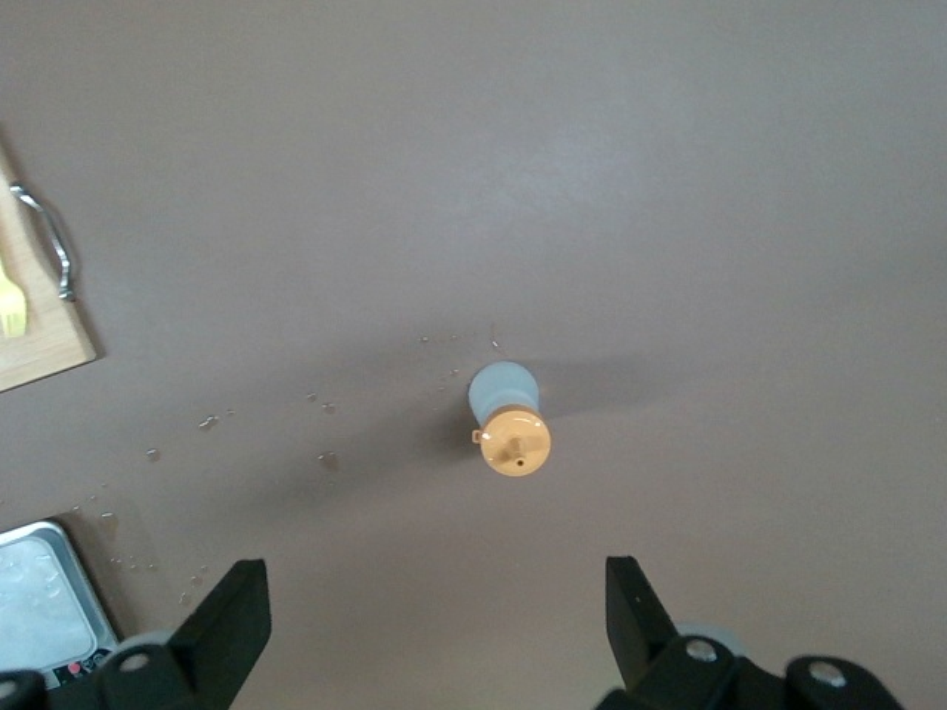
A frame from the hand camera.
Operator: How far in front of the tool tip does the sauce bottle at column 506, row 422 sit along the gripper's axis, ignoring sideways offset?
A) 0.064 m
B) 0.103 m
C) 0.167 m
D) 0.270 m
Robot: D
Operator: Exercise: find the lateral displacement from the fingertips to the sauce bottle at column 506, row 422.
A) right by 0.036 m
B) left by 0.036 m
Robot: A
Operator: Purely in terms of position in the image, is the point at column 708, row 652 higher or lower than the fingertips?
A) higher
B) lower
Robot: B
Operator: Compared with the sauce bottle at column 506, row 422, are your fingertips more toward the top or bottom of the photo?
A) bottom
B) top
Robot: A
